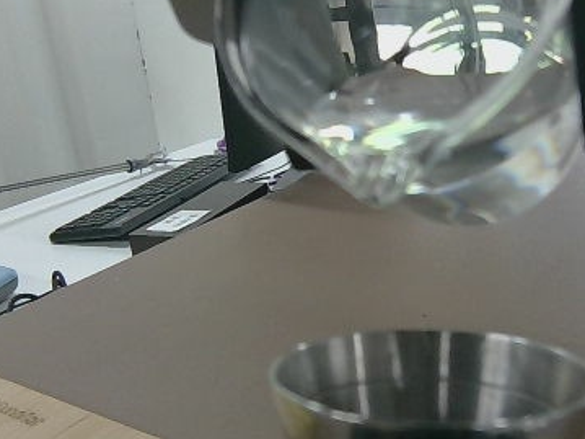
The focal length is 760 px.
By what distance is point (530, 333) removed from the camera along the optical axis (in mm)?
528

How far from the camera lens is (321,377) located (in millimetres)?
122

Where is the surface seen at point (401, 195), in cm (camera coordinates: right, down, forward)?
(1.6, -0.4, 11.1)

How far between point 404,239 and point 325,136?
2.115 feet

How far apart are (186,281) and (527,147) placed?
62.2 cm

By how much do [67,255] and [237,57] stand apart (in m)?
1.082

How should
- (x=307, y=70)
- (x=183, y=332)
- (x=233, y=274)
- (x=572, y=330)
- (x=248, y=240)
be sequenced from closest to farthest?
(x=307, y=70), (x=572, y=330), (x=183, y=332), (x=233, y=274), (x=248, y=240)

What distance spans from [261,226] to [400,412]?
2.366 ft

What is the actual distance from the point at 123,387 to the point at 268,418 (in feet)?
0.402

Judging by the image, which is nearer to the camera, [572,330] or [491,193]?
[491,193]

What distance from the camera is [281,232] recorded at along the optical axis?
2.659 feet

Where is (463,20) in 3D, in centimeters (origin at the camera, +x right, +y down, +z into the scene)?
(2.3, -2.7, 10.0)

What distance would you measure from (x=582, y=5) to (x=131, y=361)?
20.33 inches

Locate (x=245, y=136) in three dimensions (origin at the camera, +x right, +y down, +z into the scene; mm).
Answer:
(-59, -105, 965)

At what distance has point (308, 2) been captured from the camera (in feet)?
0.347

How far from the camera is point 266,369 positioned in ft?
1.755

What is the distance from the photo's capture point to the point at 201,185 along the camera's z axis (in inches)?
53.67

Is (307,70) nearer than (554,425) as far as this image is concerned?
No

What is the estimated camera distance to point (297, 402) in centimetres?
9.4

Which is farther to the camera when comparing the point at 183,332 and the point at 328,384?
the point at 183,332

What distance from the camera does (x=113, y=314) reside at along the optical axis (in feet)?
2.189

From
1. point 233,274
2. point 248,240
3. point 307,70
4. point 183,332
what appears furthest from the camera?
point 248,240

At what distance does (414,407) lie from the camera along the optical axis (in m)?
0.125
